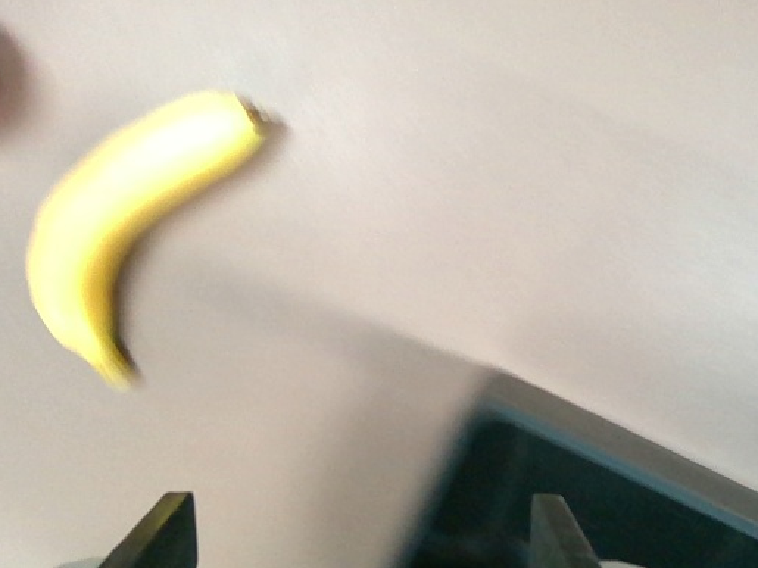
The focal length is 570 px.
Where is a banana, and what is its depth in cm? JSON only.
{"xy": [169, 155], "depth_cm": 30.1}
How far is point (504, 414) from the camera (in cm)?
31.6
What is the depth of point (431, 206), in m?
0.315
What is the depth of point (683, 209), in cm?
29.1
